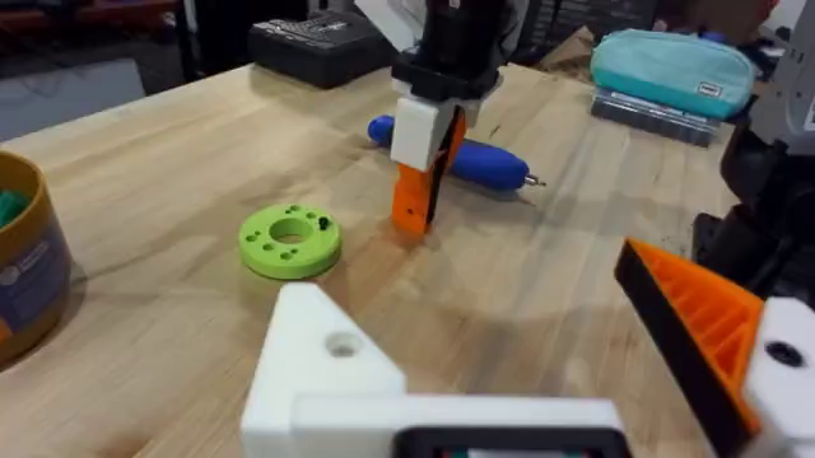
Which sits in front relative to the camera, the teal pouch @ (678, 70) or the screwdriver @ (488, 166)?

screwdriver

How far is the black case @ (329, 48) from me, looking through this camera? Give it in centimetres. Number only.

69.6

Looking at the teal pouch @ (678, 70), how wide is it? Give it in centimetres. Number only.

11.0

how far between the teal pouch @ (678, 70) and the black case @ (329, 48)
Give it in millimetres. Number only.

545

